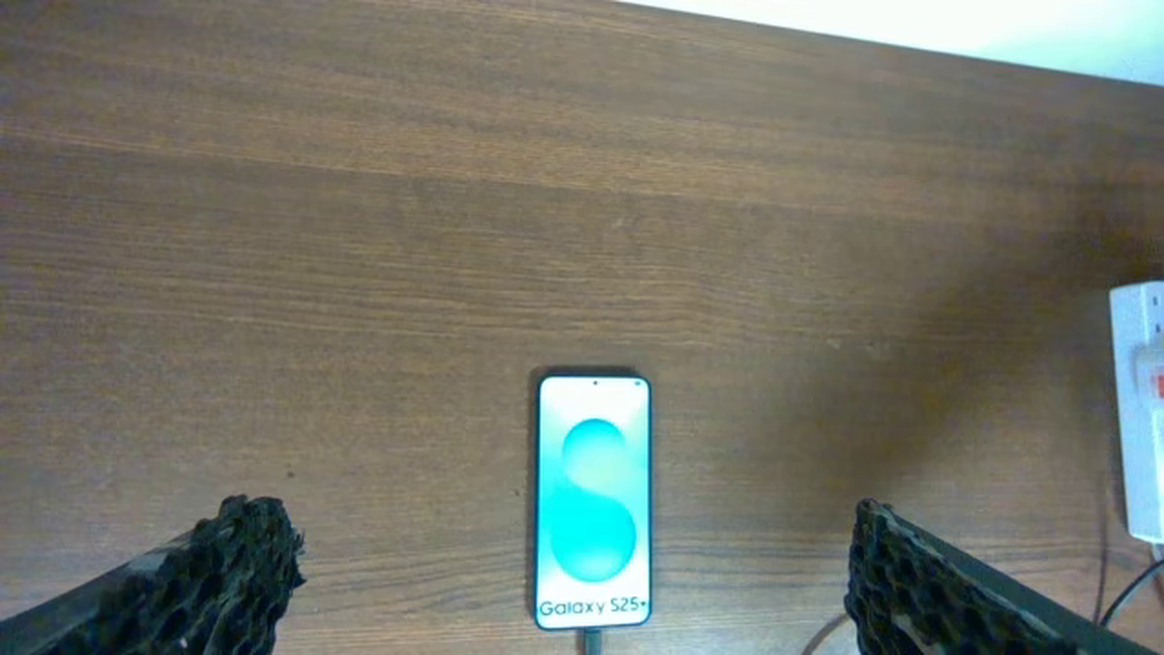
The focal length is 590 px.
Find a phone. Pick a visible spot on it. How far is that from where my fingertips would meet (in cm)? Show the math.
Where the fingertips would meet: pixel (577, 537), depth ≈ 9.5 cm
Phone: pixel (592, 543), depth ≈ 37.3 cm
Ahead = object depth - fingertip depth = 37.3 - 9.5 = 27.8 cm
Right of the fingertips ≈ 0.6 cm
Down from the fingertips ≈ 10.2 cm
Distance = sqrt(ahead^2 + right^2 + down^2) = sqrt(27.8^2 + 0.6^2 + 10.2^2) = 29.6 cm
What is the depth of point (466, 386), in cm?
37.8
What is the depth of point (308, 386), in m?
0.36
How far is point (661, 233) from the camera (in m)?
0.42
